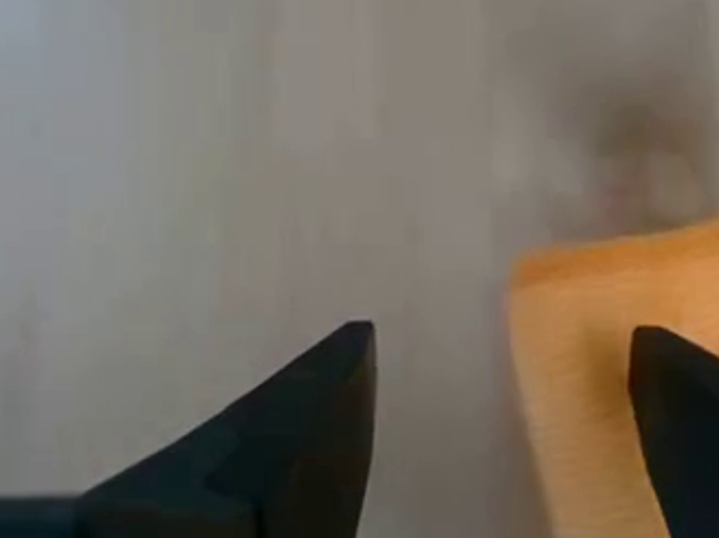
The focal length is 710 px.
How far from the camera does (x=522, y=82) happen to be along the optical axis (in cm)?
14.9

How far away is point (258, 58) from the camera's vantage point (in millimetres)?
165

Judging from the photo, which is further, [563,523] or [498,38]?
[498,38]

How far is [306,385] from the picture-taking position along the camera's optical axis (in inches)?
3.33

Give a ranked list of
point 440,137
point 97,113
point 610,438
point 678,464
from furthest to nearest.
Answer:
1. point 97,113
2. point 440,137
3. point 610,438
4. point 678,464

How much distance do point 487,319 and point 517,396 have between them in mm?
16

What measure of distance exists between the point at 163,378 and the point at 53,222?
0.150 feet

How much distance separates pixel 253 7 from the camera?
0.555 ft

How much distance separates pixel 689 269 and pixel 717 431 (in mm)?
49

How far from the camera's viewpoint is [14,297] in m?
0.16

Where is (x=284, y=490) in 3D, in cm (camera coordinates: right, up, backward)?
(-0.7, -2.0, -6.7)

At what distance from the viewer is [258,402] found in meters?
0.08

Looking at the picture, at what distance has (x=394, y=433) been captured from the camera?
0.14 metres

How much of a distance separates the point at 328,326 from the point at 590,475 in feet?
0.19

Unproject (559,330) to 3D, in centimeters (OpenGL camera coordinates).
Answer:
(3.6, -1.1, -12.4)

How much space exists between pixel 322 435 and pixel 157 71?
0.12 m

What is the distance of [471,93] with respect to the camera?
0.496 feet

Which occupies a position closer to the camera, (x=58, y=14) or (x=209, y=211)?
(x=209, y=211)

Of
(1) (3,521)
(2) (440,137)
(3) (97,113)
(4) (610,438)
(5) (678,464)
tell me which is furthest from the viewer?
(3) (97,113)

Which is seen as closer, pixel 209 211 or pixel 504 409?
pixel 504 409

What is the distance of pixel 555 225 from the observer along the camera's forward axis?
0.14 m

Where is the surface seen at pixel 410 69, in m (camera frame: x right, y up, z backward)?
(0.012, 0.044, -0.156)

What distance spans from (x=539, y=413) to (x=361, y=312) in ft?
0.13
